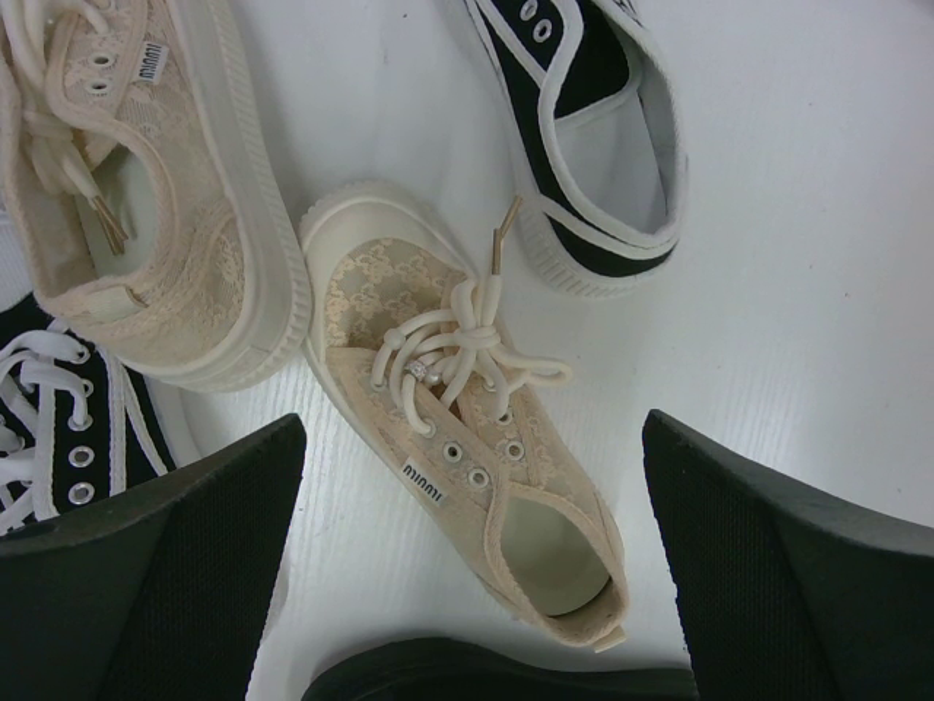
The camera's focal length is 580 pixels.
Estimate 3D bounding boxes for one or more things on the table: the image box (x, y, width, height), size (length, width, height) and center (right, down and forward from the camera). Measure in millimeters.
- beige lace sneaker: [299, 183, 329, 465]; [225, 94, 79]; [-1, 26, 279] mm

